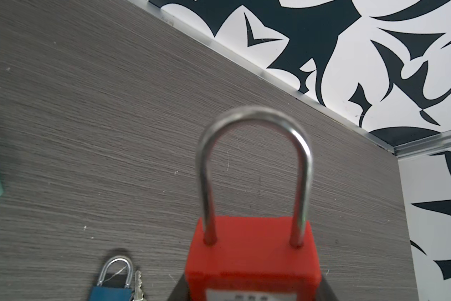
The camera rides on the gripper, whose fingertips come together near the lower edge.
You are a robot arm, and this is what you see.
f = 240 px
- Advance the TCP 20 cm along its approach direction: would it remain short of the blue padlock at (108, 300)?
A. No B. Yes
- A
- How far is the blue padlock at (108, 300) from the tool's pointing line, up or down, in the wrist camera image?
A. down by 14.9 cm B. up by 14.9 cm
- A
- Could you estimate how far the red padlock at (253, 272) is from the camera?
A. 6.9 cm B. 14.4 cm
- A
- Could you work out the full three-part move from my fingertips to the shackle at (255, 119)?
A. right by 0.2 cm / up by 6.7 cm / back by 0.7 cm B. right by 0.2 cm / down by 6.7 cm / back by 0.7 cm
- A
- How far sideways must you move the gripper to be aligned with the blue padlock at (108, 300)?
A. right by 13.9 cm B. left by 13.9 cm
- B
- Does the hand have to go higher or lower in its camera image to point at the red padlock at (253, 272)?
A. up B. down
- A
- Could you work out how far sideways the hand has to go to line up with the red padlock at (253, 272)?
- right by 0.2 cm
